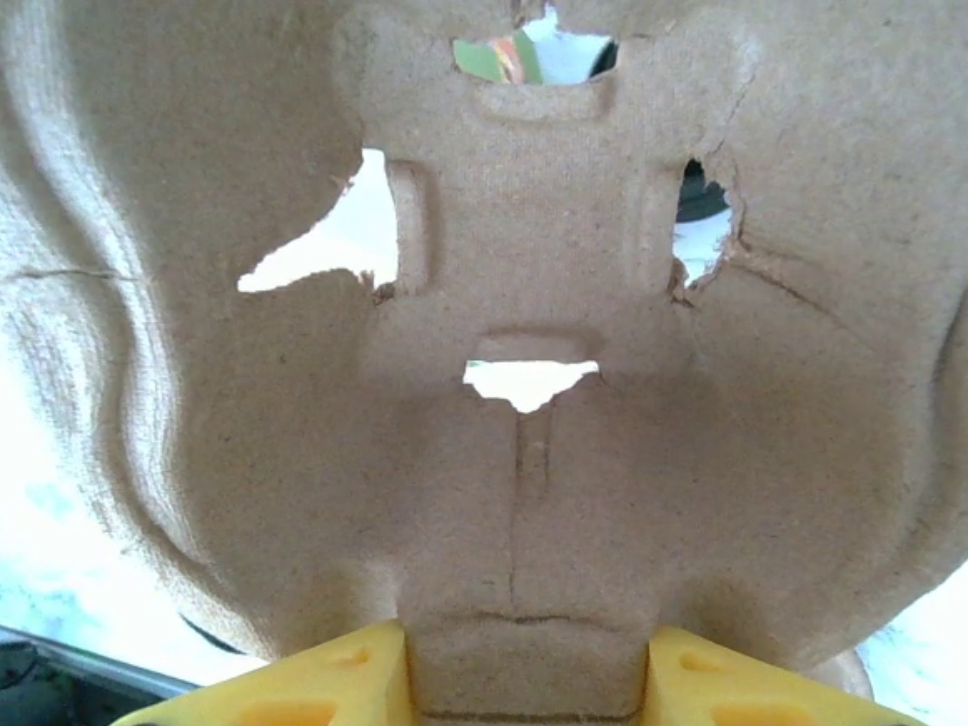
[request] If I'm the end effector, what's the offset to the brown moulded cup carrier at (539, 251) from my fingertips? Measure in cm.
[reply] right 0.2, up 5.2 and forward 2.7
